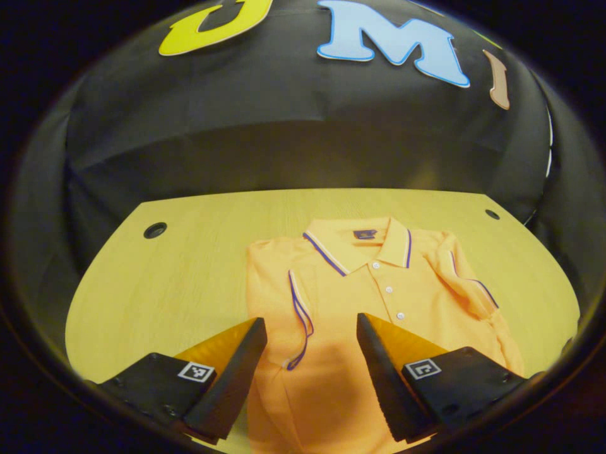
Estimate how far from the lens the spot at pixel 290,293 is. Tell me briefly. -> Relative to the camera, the spot at pixel 290,293 sits at a depth of 0.242m.
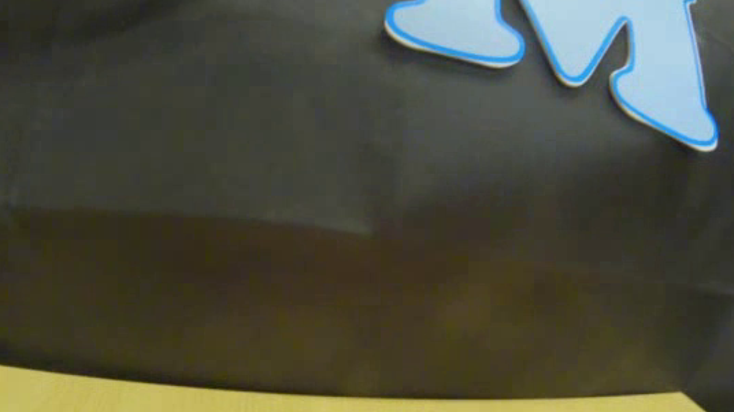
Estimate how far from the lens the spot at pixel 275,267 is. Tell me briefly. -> Relative to the camera, the spot at pixel 275,267 sits at a depth of 0.371m.
